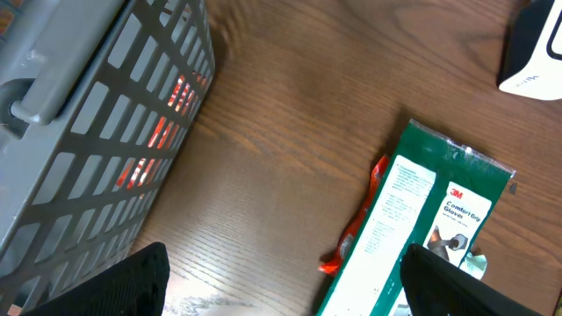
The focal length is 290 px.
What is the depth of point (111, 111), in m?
0.152
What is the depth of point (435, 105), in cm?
38.5
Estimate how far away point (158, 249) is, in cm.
9.1
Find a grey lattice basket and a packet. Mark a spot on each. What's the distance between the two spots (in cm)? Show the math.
Grey lattice basket: at (114, 136), depth ~ 16.6 cm
Packet: at (443, 183), depth ~ 33.0 cm
Gap across the image ~ 28.9 cm
Depth gap = 33.0 - 16.6 = 16.4 cm
Total distance = sqrt(gap across the image**2 + depth gap**2) = sqrt(28.9**2 + 16.4**2) = 33.2 cm
